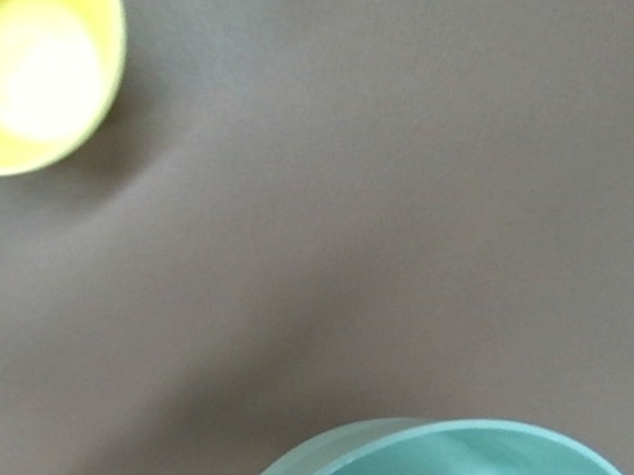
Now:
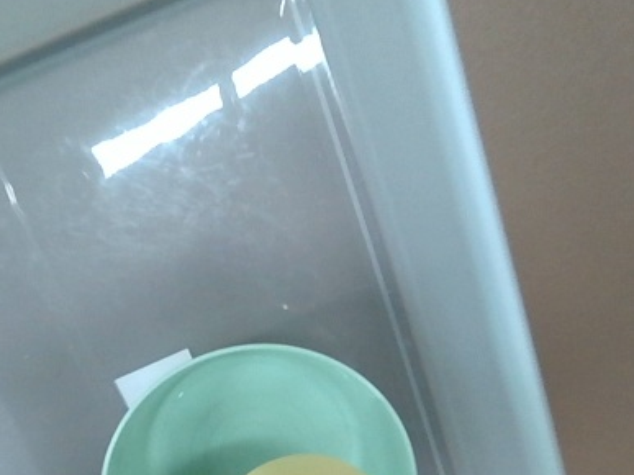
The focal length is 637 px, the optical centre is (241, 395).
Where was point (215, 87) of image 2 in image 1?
out of view
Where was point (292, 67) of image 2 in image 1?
out of view
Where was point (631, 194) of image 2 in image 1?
out of view
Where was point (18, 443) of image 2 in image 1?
out of view
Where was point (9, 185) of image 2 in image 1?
out of view
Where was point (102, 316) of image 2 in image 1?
out of view
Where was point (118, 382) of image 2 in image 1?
out of view
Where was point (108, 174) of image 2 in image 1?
out of view
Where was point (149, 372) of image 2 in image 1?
out of view
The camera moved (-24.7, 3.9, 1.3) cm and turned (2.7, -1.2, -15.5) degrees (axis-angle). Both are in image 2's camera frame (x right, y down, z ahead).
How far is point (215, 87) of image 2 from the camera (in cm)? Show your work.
Match in image 1: out of view, so can't triangulate
Estimated depth ≈ 24.3 cm
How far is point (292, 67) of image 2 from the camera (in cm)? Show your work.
Match in image 1: out of view, so can't triangulate
Estimated depth ≈ 24.2 cm
